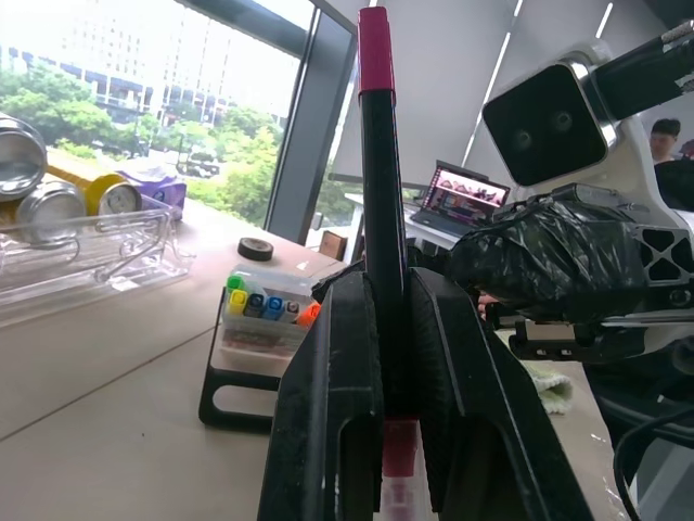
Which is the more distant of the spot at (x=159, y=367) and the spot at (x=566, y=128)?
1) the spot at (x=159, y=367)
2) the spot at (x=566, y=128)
1
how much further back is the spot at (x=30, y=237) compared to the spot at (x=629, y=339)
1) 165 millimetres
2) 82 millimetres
1
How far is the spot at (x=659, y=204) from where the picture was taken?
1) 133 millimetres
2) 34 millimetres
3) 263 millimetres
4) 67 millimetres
1
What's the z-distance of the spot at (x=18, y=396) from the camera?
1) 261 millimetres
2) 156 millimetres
1
